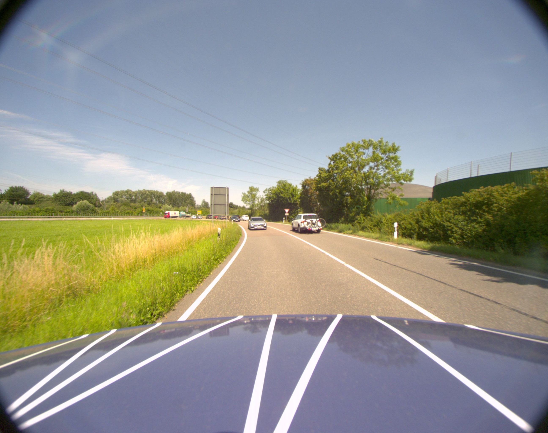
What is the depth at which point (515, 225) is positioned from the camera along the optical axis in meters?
6.59

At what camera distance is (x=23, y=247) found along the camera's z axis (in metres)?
15.1

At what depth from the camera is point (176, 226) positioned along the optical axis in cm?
4258

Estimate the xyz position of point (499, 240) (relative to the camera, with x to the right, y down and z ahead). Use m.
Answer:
(7.96, 0.76, 6.84)

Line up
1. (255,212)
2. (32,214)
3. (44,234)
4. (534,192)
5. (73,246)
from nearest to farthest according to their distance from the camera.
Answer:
(534,192) → (73,246) → (44,234) → (255,212) → (32,214)

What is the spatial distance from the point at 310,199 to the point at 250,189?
112 ft

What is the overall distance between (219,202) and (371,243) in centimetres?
1444

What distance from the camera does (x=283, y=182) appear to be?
1667 inches

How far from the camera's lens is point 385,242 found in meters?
10.0

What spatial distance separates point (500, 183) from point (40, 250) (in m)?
35.9

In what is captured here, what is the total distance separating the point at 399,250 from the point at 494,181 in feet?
51.5

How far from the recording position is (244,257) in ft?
26.2

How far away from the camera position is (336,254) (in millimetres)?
7870

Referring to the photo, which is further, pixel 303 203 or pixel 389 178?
pixel 303 203

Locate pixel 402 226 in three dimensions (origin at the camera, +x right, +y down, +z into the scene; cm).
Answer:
(772, 47, 1167)

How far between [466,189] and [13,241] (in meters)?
42.0

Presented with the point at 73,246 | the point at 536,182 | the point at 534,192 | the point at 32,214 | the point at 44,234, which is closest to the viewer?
the point at 534,192

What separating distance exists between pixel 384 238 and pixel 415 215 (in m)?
2.53

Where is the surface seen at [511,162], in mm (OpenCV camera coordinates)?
(18717, -4443, 15226)

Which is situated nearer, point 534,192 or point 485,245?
point 534,192

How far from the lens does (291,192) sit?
34.9 m

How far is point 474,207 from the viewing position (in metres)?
8.22

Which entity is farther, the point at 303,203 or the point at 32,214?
the point at 32,214
